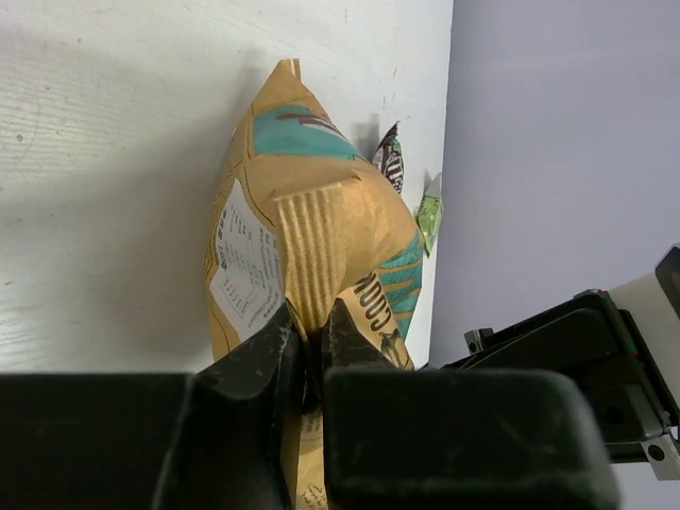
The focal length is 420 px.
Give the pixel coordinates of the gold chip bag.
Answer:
(319, 234)

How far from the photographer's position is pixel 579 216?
1.907ft

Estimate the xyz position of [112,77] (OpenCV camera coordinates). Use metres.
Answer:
(-0.119, -0.099, 0.224)

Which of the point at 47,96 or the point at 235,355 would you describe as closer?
the point at 235,355

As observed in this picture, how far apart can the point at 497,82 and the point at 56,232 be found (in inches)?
24.06

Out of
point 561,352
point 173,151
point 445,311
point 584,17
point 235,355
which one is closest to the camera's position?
point 235,355

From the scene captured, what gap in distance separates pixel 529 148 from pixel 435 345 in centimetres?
35.2

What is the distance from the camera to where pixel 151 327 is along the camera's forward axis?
0.262 meters

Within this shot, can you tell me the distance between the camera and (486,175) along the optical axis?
25.23 inches

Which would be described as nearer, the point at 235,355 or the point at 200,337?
the point at 235,355

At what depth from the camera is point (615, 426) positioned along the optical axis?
163mm

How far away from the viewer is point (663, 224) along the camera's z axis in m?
0.531

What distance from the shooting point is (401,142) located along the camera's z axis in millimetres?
507

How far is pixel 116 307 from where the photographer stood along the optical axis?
0.794 feet

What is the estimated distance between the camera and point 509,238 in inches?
25.04

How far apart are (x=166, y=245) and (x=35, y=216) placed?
2.92 inches

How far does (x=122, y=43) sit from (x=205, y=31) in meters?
0.060

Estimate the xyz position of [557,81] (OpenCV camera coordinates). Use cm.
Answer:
(31.3, -24.7, 57.3)
